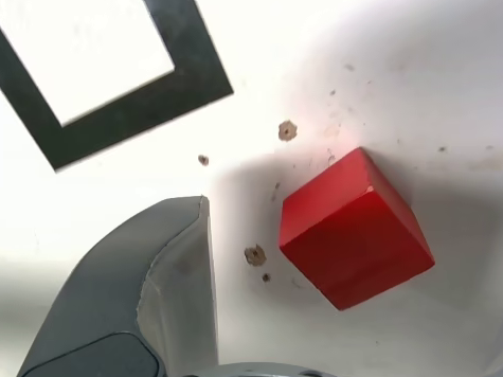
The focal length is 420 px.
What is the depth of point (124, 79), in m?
0.173
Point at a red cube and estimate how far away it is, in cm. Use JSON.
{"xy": [354, 229], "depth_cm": 14.5}
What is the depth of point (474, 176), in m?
0.165
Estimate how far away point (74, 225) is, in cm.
22.1
